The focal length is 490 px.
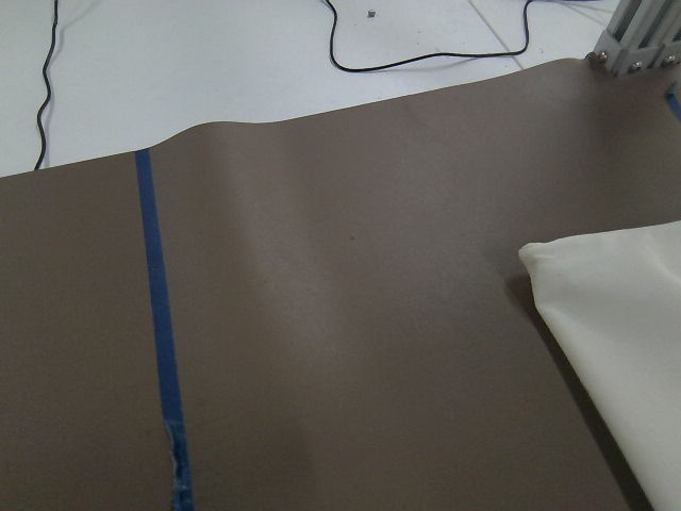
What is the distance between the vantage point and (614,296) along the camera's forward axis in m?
0.293

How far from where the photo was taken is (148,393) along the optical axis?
0.854 ft

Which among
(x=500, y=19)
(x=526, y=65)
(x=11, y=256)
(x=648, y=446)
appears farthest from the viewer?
(x=500, y=19)

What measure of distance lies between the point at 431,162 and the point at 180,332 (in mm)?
203

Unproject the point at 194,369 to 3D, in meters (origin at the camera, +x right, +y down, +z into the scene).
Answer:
(-0.079, 0.060, 0.267)

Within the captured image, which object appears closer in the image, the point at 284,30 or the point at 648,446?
the point at 648,446

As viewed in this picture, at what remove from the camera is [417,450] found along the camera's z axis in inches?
9.72

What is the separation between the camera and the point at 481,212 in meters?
0.329

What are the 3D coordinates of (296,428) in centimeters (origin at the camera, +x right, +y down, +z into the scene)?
(-2.3, 8.6, 25.2)

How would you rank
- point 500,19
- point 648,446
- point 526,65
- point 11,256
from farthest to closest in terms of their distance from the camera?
1. point 500,19
2. point 526,65
3. point 11,256
4. point 648,446

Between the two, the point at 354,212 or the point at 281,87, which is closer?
the point at 354,212

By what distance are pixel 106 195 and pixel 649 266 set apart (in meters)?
0.350

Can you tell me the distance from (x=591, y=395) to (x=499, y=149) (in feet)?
0.597

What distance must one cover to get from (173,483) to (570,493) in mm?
190

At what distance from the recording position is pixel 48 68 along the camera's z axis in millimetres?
566

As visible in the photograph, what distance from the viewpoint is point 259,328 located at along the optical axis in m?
0.281

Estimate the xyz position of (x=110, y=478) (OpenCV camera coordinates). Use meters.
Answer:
(-0.111, 0.106, 0.238)

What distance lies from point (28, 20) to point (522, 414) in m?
0.712

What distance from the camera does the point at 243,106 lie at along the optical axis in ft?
1.765

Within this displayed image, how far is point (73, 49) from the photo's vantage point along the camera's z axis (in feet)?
1.918

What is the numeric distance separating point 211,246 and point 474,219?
17.0 cm

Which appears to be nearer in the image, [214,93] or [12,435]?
[12,435]

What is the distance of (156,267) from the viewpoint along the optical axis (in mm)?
302
